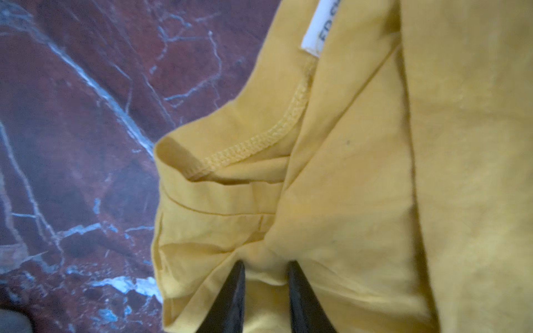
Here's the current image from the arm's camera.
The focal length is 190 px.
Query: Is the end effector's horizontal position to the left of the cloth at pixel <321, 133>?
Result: yes
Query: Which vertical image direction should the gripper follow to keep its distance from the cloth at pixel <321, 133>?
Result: down
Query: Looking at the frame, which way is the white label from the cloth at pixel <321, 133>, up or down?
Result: up
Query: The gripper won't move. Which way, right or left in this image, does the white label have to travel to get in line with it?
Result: left
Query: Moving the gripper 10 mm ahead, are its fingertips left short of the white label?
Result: yes
